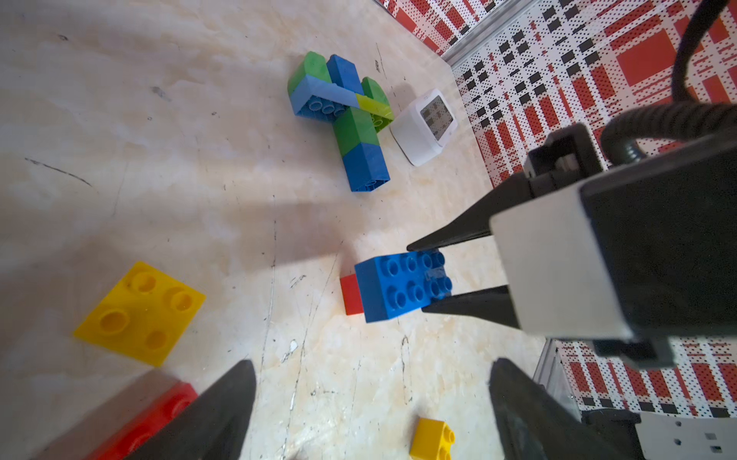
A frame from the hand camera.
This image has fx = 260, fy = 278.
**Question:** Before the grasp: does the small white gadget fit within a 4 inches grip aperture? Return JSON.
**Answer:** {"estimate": true}

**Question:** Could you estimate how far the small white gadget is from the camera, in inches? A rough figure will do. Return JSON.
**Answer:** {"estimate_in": 14}

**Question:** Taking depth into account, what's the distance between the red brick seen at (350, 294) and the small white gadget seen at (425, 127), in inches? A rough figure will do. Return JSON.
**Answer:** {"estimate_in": 9}

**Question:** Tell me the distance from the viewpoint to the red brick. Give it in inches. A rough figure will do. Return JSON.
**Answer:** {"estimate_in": 9}

